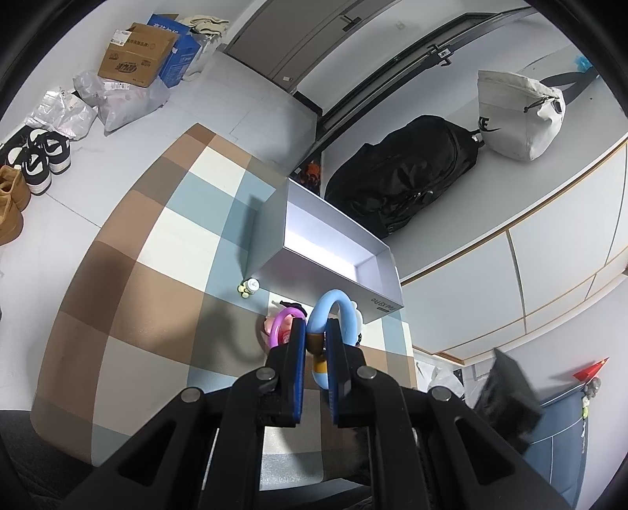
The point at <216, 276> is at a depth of 20.0 cm.
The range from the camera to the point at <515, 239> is 43.9 cm.
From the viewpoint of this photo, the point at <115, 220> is 14.7 cm away.
